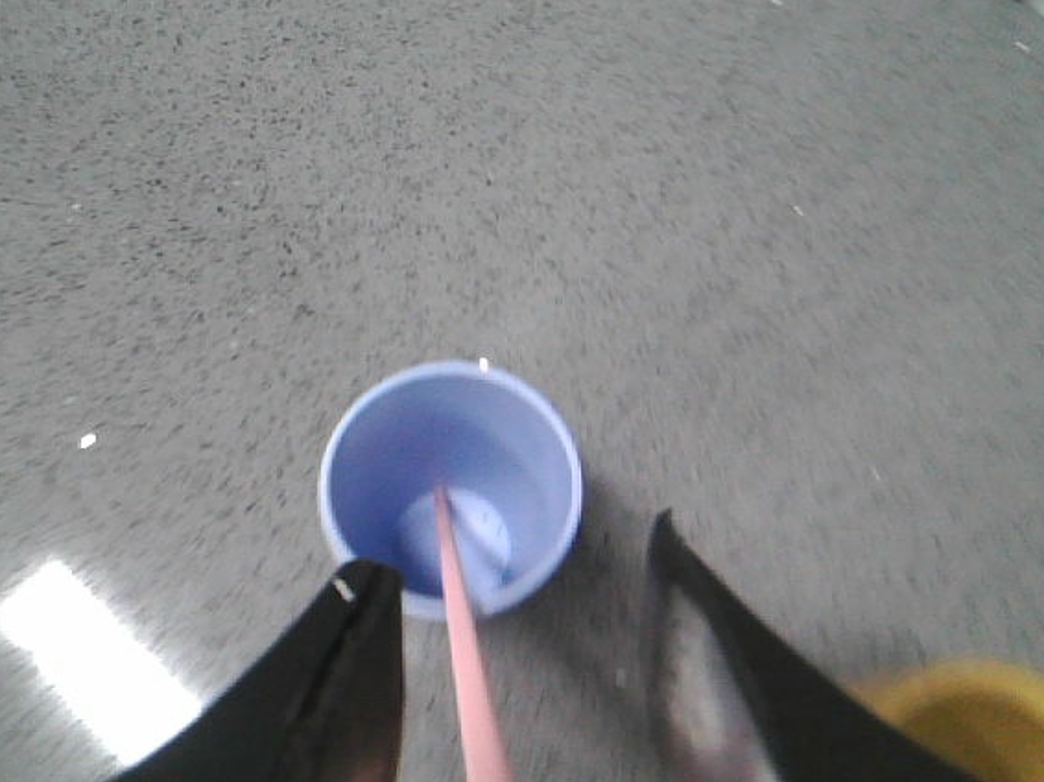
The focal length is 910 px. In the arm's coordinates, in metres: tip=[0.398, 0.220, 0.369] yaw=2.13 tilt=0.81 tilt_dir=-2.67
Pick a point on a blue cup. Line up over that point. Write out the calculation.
Blue cup: at (463, 428)
Spot straight below the gripper: (467, 747)
Error right in the image ≈ -0.003 m
Error up in the image ≈ 0.096 m
Image right, in the arm's axes = (cos(yaw), sin(yaw)) = (cos(2.13), sin(2.13)) = (-0.531, 0.848)
Image up, in the arm's axes = (-sin(yaw), cos(yaw)) = (-0.848, -0.531)
Move = error right × image right + error up × image up = -0.003 × (-0.531, 0.848) + 0.096 × (-0.848, -0.531) = (-0.080, -0.054) m
New position = tip + move = (0.398, 0.220) + (-0.080, -0.054) = (0.318, 0.166) m
Length of the move = √((-0.080)² + (-0.054)²) = 0.097 m
Lined up already (within 0.02 m)? 0.097 ≥ 0.02, so no
